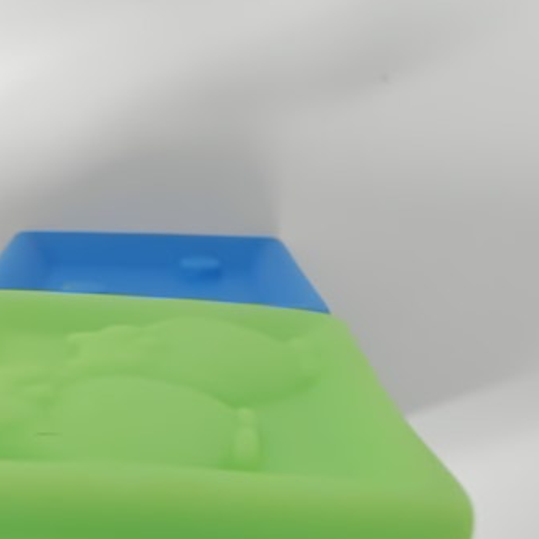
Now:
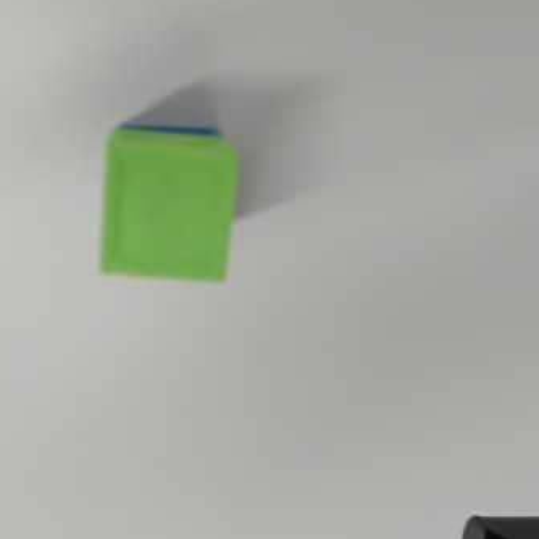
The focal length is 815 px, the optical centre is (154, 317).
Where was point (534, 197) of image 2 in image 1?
out of view
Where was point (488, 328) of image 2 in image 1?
out of view
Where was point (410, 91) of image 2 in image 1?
out of view
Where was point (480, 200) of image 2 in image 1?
out of view
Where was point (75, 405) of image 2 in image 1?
out of view
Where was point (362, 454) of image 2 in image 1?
out of view
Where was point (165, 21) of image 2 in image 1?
out of view
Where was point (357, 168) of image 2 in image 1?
out of view
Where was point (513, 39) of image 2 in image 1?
out of view
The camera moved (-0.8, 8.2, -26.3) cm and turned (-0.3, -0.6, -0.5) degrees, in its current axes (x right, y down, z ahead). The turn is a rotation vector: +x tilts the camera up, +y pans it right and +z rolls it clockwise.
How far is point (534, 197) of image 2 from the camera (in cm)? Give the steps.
Same point in image 1: out of view, so can't triangulate
Estimated depth ~ 43.6 cm
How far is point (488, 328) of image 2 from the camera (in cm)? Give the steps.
Same point in image 1: out of view, so can't triangulate
Estimated depth ~ 46.0 cm
